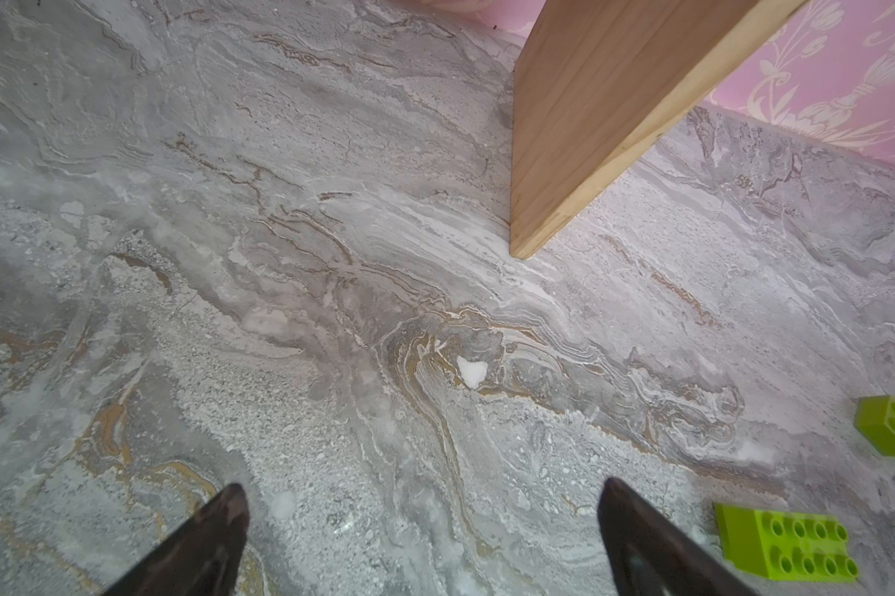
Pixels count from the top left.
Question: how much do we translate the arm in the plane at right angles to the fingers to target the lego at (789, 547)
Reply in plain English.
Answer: 20.8 centimetres right and 12.5 centimetres down to line up with the lego at (789, 547).

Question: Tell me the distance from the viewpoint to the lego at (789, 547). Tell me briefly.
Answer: About 20.5 centimetres.

